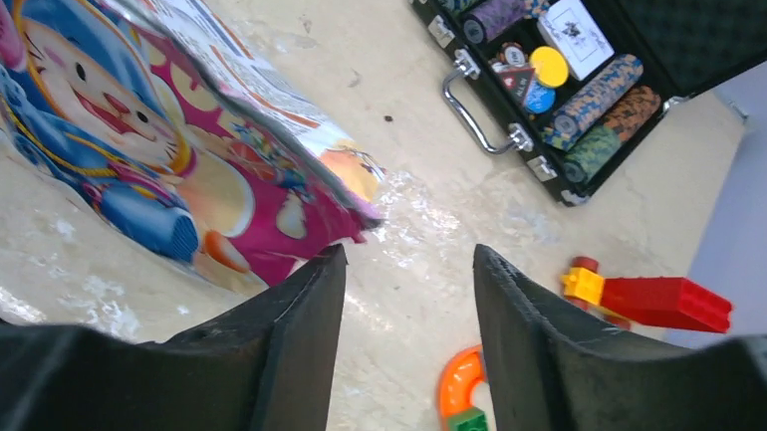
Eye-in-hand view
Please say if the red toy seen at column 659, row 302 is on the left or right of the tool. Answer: Right
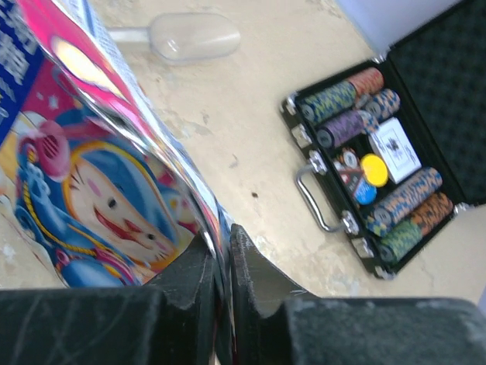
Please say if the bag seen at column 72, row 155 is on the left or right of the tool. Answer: Left
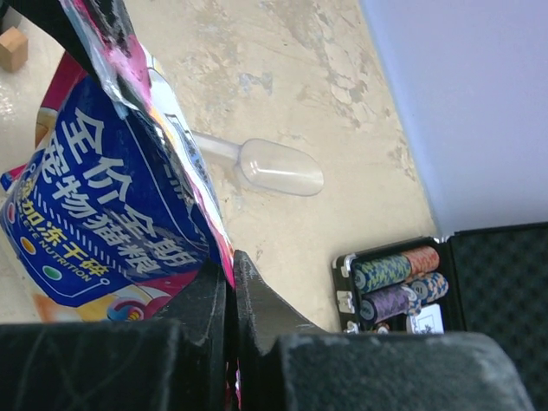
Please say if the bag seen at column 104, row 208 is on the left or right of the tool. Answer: Left
